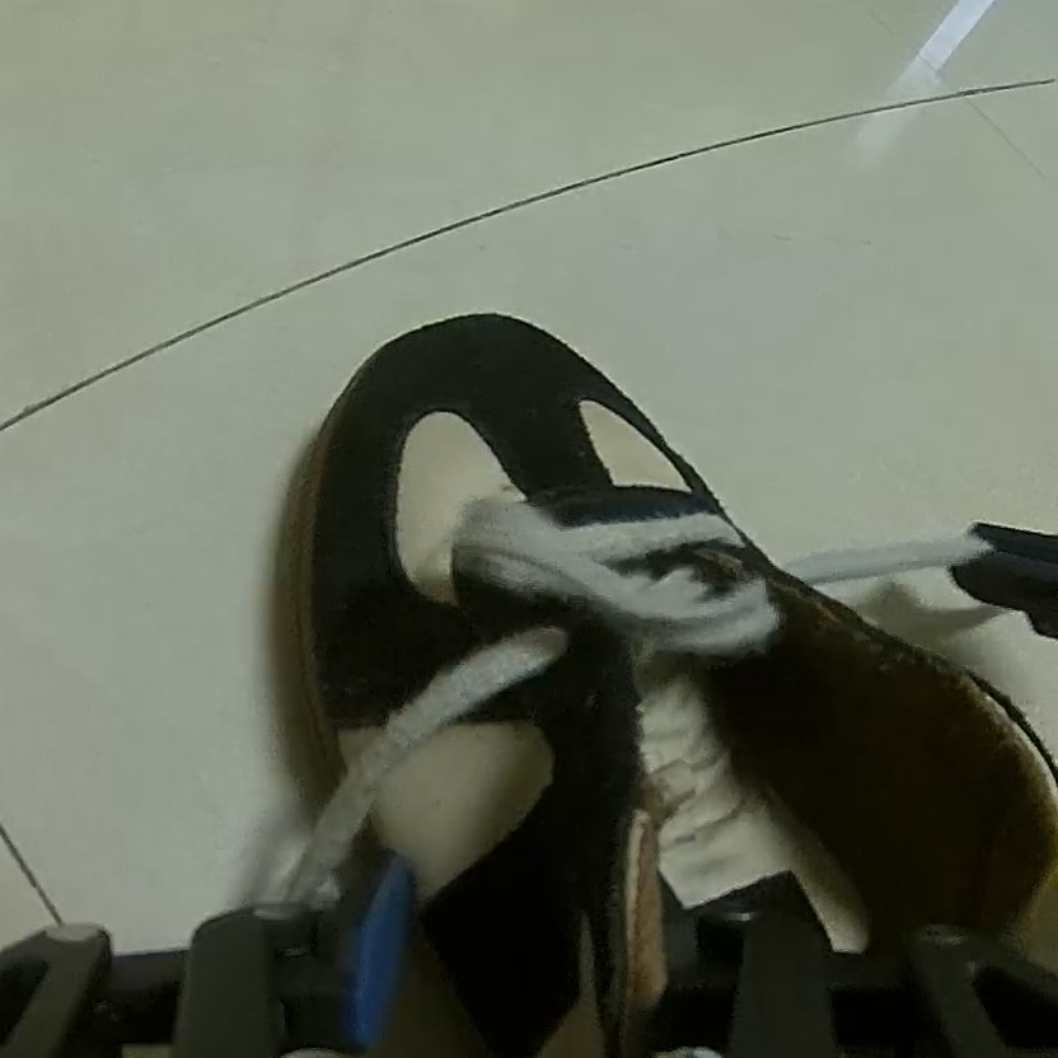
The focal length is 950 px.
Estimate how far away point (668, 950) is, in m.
0.104
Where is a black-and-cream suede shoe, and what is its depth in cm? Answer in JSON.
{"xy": [577, 700], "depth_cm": 14.7}
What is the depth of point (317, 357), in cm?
23.6
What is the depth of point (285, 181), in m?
0.257
